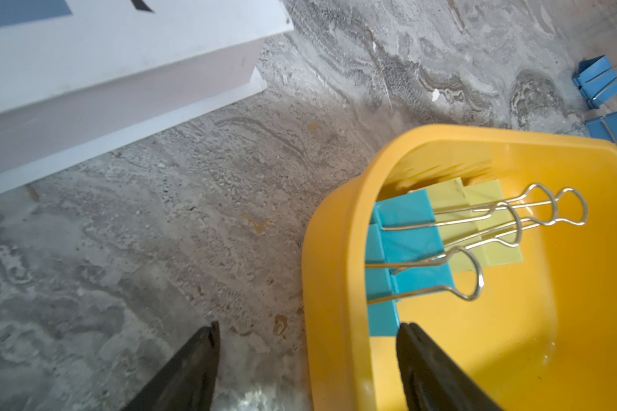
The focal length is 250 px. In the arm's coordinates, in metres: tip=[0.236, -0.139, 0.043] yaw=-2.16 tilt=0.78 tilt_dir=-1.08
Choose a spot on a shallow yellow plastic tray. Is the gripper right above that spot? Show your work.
Shallow yellow plastic tray: pixel (566, 339)
Spot straight below the gripper: (310, 329)
Gap right in the picture ≈ 0.222 m
Gap up in the picture ≈ -0.039 m
Picture right, in the arm's axes = (cos(yaw), sin(yaw)) = (cos(-2.16), sin(-2.16)) = (-0.556, -0.831)
Picture up, in the arm's axes = (-sin(yaw), cos(yaw)) = (0.831, -0.556)
Move = gap right * picture right + gap up * picture up = 0.222 * (-0.556, -0.831) + (-0.039) * (0.831, -0.556) = (-0.156, -0.163) m
New position = tip + move = (0.236, -0.139) + (-0.156, -0.163) = (0.080, -0.302) m
Length of the move = sqrt((-0.156)^2 + (-0.163)^2) = 0.226 m
Lined up (within 0.02 m)? 0.226 >= 0.02, so no
